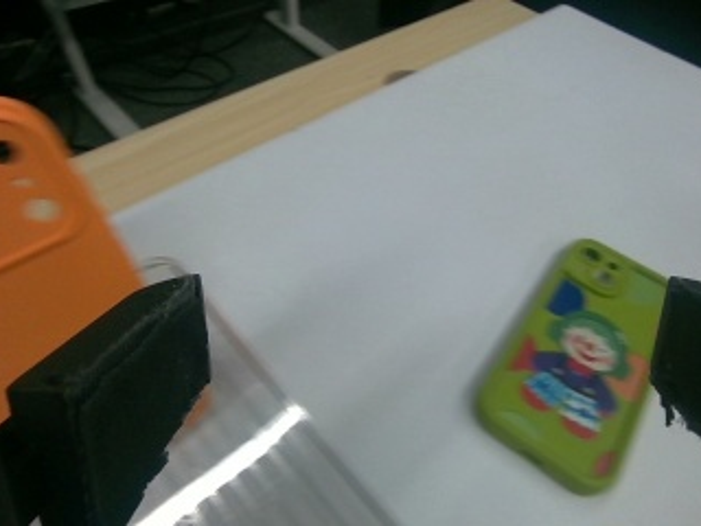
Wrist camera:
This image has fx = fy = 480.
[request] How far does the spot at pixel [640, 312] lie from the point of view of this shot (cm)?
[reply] The spot at pixel [640, 312] sits 27.0 centimetres from the camera.
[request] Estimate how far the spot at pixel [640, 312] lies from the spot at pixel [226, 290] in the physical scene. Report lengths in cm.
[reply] The spot at pixel [226, 290] and the spot at pixel [640, 312] are 24.6 centimetres apart.
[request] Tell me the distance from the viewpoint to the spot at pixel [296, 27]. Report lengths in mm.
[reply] The range from the camera to the spot at pixel [296, 27] is 1822 millimetres.
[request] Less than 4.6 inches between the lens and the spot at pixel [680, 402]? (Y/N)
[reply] Y
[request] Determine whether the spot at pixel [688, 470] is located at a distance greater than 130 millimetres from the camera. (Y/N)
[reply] Y
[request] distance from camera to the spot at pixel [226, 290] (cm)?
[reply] Relative to the camera, the spot at pixel [226, 290] sits at a depth of 28.6 centimetres.
